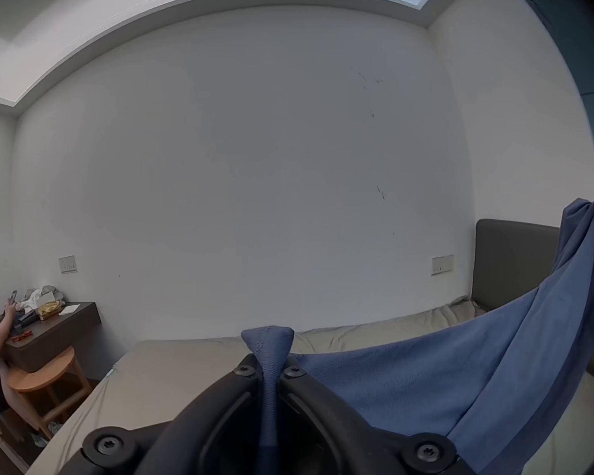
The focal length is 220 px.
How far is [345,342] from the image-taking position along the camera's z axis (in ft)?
3.020

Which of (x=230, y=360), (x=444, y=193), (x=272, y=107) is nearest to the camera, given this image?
(x=230, y=360)

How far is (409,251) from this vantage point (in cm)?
107.1

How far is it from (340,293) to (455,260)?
74.2cm

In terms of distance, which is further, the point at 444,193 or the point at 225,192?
the point at 444,193

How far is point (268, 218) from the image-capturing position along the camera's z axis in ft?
3.194

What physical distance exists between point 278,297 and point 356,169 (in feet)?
2.299

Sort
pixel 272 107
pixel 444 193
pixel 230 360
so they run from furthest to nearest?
pixel 444 193 → pixel 272 107 → pixel 230 360

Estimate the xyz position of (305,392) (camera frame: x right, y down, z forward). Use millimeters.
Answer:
(4, 56, 68)

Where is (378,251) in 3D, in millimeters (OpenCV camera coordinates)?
(400, 64, 1051)

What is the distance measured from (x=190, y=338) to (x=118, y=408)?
1.781ft

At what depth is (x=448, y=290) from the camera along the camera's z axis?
3.687 ft

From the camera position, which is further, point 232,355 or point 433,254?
point 433,254

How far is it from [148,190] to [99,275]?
57.0cm

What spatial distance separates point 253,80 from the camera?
899 millimetres

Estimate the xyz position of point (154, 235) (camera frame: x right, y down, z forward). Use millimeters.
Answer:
(-666, -23, 913)

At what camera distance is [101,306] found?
905 mm

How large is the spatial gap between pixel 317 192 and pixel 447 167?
0.783 meters

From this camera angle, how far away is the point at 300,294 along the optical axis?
1.026m

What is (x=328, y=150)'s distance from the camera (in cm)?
97.7

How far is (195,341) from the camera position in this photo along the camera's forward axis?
0.959 metres

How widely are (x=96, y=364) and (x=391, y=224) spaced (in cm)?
204.1
